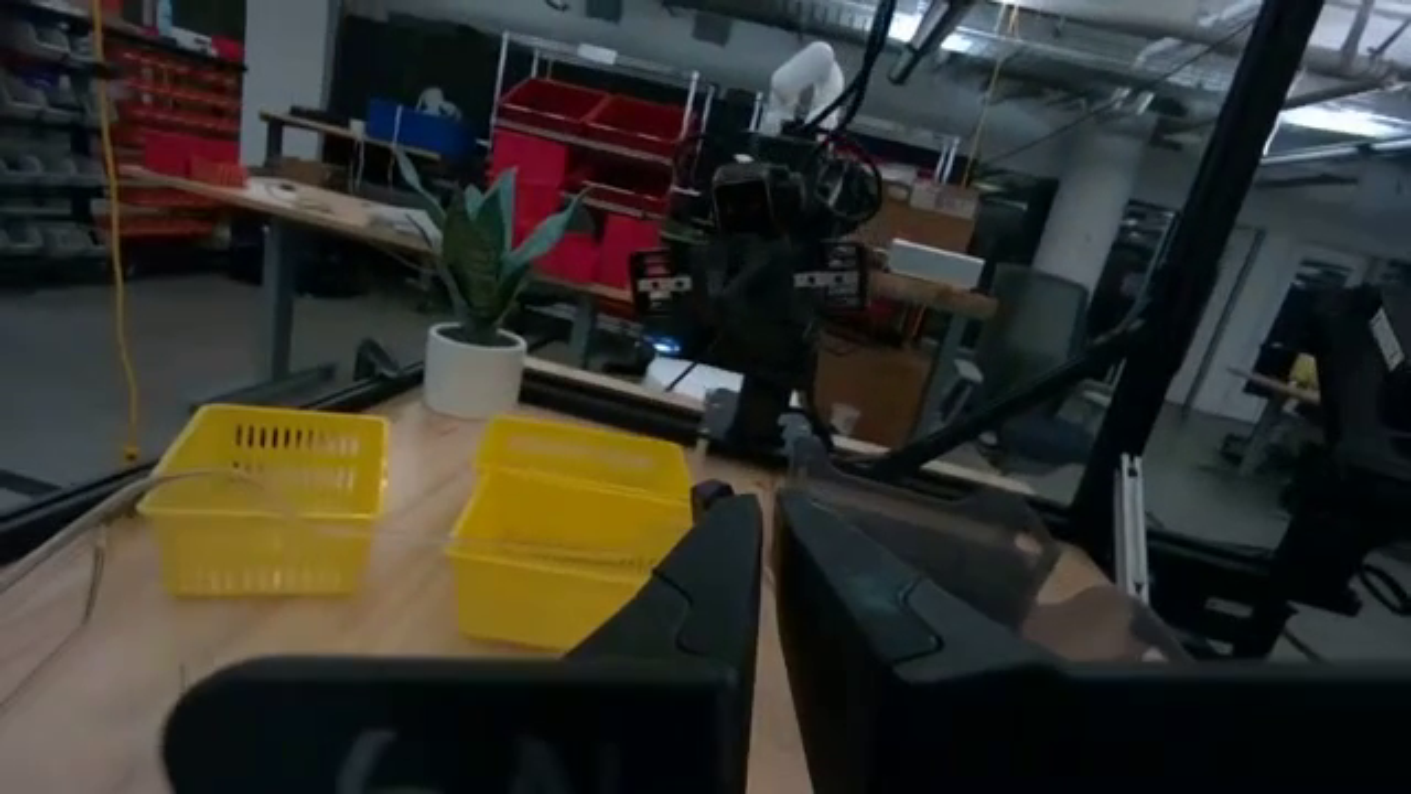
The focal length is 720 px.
Would a 9 in slot accommodate the yellow basket near x=237, y=552 widthwise? (Y/N) Y
Estimate the distance between the camera and the yellow basket near x=237, y=552. about 14.3 in
